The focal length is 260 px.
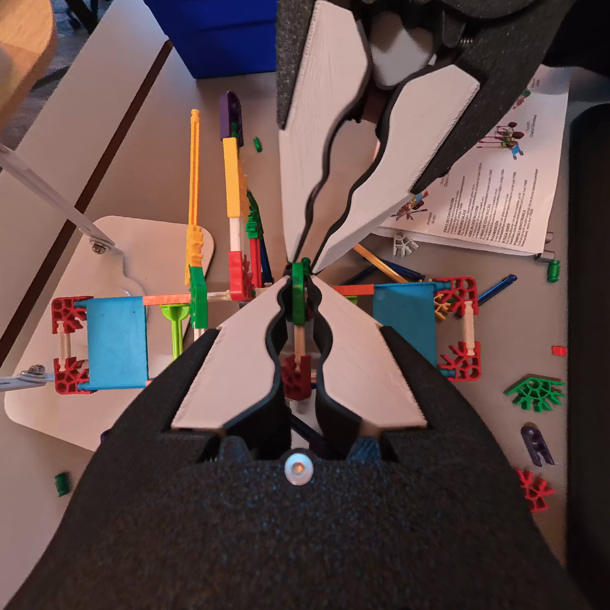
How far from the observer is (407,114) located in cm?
9.9

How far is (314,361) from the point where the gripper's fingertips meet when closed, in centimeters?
8.8

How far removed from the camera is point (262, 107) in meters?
0.314

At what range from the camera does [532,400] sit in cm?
18.3

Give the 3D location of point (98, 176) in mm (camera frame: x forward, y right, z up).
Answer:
(325, -263, 163)

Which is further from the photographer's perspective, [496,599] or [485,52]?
[485,52]

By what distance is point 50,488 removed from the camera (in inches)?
8.72

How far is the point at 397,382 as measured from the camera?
7.4 centimetres

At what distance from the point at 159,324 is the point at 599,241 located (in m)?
0.372

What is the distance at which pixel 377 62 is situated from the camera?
0.109 metres

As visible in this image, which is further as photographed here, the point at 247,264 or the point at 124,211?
the point at 124,211

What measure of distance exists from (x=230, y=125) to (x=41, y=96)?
2.914 metres

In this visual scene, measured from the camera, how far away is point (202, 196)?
0.289m

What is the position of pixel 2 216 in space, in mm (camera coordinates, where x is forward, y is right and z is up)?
(332, -392, 114)

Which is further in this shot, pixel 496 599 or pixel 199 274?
pixel 199 274

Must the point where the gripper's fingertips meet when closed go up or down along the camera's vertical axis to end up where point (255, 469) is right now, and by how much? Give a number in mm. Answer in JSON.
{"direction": "down", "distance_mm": 48}

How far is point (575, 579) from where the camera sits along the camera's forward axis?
0.151m

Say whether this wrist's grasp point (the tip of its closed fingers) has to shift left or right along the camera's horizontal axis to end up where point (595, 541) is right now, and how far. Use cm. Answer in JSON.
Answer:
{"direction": "right", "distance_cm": 16.9}

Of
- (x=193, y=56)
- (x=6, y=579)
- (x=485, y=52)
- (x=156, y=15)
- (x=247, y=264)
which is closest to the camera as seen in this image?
(x=485, y=52)

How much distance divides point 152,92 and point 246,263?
398 mm

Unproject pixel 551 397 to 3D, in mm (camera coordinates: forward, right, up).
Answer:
(180, 173, -65)

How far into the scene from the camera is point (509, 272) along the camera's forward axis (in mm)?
213

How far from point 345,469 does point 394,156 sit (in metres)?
0.114

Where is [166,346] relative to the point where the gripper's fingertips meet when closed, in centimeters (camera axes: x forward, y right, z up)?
(8.8, -13.0, -5.4)

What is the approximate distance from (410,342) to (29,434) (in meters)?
0.347

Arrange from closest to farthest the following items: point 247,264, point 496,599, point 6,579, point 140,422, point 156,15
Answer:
point 496,599 → point 140,422 → point 247,264 → point 6,579 → point 156,15

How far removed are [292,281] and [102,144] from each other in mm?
393
